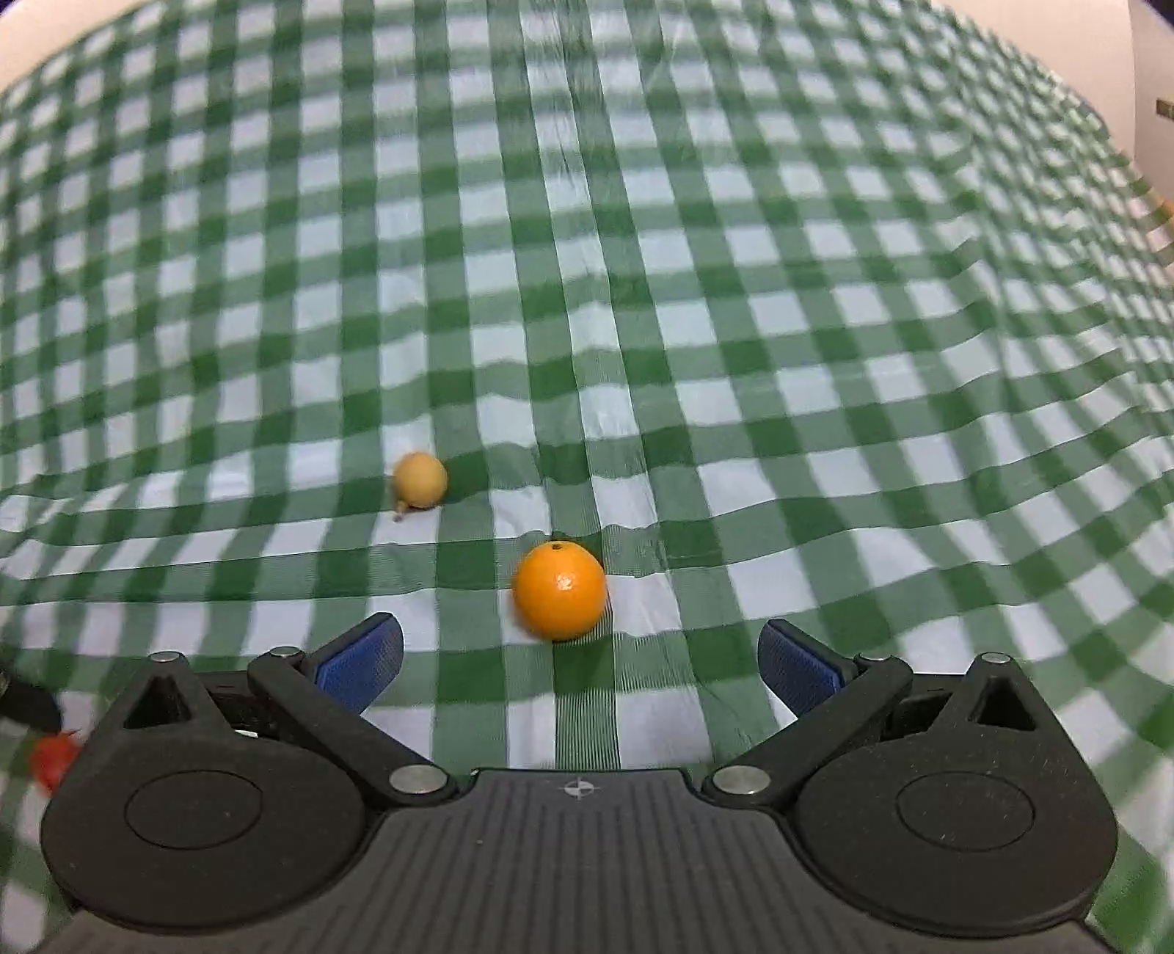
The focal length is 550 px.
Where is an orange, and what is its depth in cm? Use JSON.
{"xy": [559, 591], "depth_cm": 20.4}
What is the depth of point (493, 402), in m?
0.307
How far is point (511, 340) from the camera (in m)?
0.325
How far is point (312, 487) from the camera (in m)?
0.286
